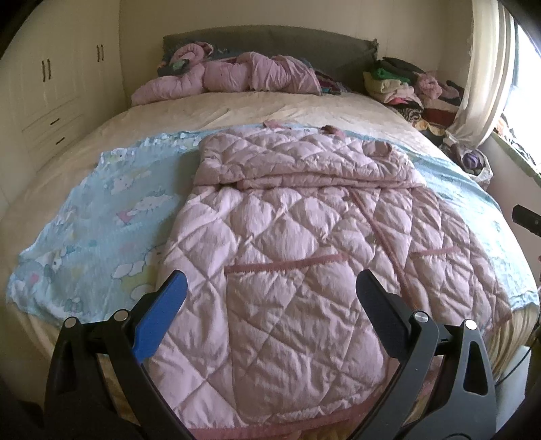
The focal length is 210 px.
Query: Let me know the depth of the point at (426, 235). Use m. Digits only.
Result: 0.273
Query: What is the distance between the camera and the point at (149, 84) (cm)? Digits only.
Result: 106.8
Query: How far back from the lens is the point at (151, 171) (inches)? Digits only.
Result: 17.3
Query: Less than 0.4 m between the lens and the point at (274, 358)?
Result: Yes.
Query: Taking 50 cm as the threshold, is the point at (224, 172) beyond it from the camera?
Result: No.
